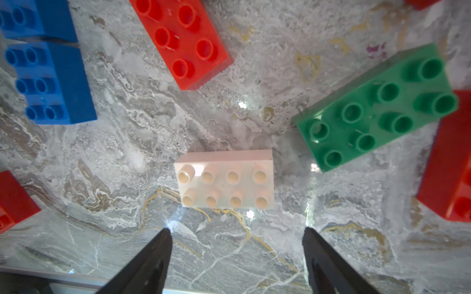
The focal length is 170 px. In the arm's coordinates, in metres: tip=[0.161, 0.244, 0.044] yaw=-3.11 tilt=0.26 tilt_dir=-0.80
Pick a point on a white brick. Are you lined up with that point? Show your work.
White brick: at (225, 178)
Spot straight below the gripper: (245, 200)
Error right in the picture: about -0.009 m
Error up in the picture: about 0.027 m
Picture right, in the arm's axes = (cos(yaw), sin(yaw)) = (cos(-3.11), sin(-3.11)) = (-1.000, -0.032)
Picture up, in the arm's axes = (-sin(yaw), cos(yaw)) = (0.032, -1.000)
Move = error right * picture right + error up * picture up = -0.009 * (-1.000, -0.032) + 0.027 * (0.032, -1.000) = (0.010, -0.027) m
Target = tip + move = (0.161, 0.244) + (0.010, -0.027) = (0.171, 0.217) m
Length of the move = sqrt(0.010^2 + (-0.027)^2) = 0.029 m
Lined up (within 0.02 m)? 0.029 >= 0.02, so no
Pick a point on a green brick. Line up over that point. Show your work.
Green brick: at (376, 107)
Spot straight below the gripper: (245, 200)
Error right in the picture: about 0.066 m
Error up in the picture: about 0.069 m
Picture right, in the arm's axes = (cos(yaw), sin(yaw)) = (cos(-3.11), sin(-3.11)) = (-1.000, -0.032)
Picture up, in the arm's axes = (-sin(yaw), cos(yaw)) = (0.032, -1.000)
Move = error right * picture right + error up * picture up = 0.066 * (-1.000, -0.032) + 0.069 * (0.032, -1.000) = (-0.064, -0.071) m
Target = tip + move = (0.161, 0.244) + (-0.064, -0.071) = (0.097, 0.173) m
Length of the move = sqrt((-0.064)^2 + (-0.071)^2) = 0.096 m
Lined up before the move (within 0.02 m)? 0.096 >= 0.02, so no
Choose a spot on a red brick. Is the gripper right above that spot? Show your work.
Red brick: at (183, 37)
Spot straight below the gripper: (245, 200)
Error right in the picture: about -0.031 m
Error up in the picture: about 0.101 m
Picture right, in the arm's axes = (cos(yaw), sin(yaw)) = (cos(-3.11), sin(-3.11)) = (-1.000, -0.032)
Picture up, in the arm's axes = (-sin(yaw), cos(yaw)) = (0.032, -1.000)
Move = error right * picture right + error up * picture up = -0.031 * (-1.000, -0.032) + 0.101 * (0.032, -1.000) = (0.034, -0.100) m
Target = tip + move = (0.161, 0.244) + (0.034, -0.100) = (0.195, 0.144) m
Length of the move = sqrt(0.034^2 + (-0.100)^2) = 0.106 m
Lined up (within 0.02 m)? 0.106 >= 0.02, so no
